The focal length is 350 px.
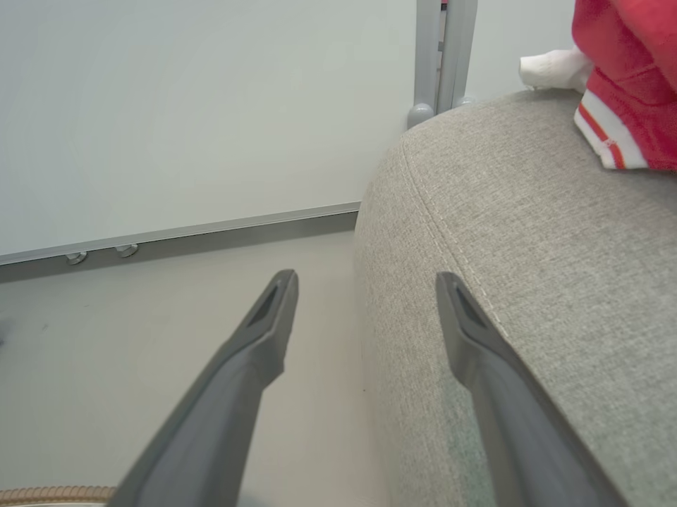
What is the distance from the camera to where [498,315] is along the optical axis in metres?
0.133

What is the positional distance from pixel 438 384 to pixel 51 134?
0.645m

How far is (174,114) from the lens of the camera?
1.717 ft

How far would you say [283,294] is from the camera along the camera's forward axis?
0.099 meters

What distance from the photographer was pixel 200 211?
634 mm

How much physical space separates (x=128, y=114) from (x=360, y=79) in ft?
1.105

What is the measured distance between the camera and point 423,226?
0.193m

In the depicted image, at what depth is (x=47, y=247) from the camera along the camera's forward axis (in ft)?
2.141

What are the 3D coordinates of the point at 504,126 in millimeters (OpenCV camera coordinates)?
(103, -79, 214)

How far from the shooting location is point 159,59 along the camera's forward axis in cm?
47.6

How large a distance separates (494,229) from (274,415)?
41.2 centimetres

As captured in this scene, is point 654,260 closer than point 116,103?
Yes

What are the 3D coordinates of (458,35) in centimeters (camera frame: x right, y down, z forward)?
(16.7, -30.3, 48.6)

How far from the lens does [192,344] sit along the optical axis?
56.3cm

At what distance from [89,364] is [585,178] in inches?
27.12

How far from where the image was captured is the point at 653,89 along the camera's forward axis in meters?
0.138

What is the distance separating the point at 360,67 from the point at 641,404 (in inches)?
20.34

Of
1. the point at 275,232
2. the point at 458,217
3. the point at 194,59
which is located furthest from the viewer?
the point at 275,232

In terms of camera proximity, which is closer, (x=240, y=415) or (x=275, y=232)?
(x=240, y=415)

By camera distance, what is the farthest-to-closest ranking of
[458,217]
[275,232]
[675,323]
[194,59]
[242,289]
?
[275,232], [242,289], [194,59], [458,217], [675,323]

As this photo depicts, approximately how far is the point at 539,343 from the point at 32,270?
0.970 metres

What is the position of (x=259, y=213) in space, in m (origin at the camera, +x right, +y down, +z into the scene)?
(-0.144, -0.074, 0.646)
